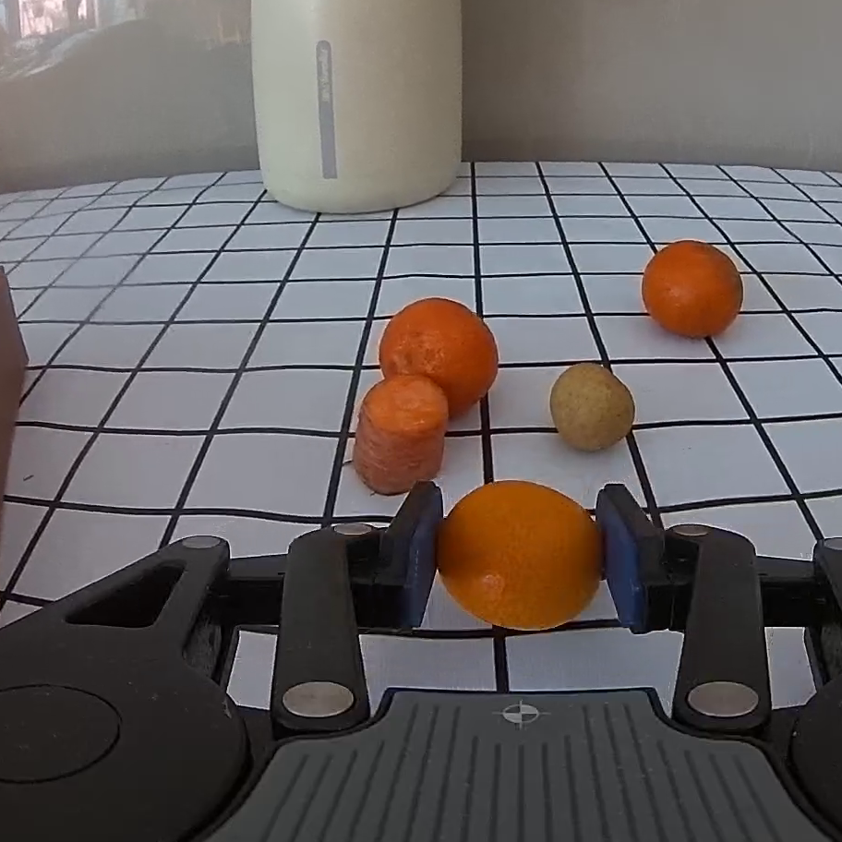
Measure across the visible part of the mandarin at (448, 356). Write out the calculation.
Actual span: about 3.9 cm
Opposite edges: (389, 320), (492, 382)
Span in the image = sqrt((492 - 389)^2 + (382 - 320)^2) = 120 px
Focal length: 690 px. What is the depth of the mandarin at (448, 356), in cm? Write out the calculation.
Distance = focal length * actual span / span in the image = 690 * 3.9 / 120 = 22.4 cm
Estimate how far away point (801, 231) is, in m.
0.392
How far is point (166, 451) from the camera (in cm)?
20.7
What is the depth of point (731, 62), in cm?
49.5
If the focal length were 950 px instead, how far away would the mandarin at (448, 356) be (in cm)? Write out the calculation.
Distance = focal length * actual span / span in the image = 950 * 3.9 / 120 = 30.9 cm
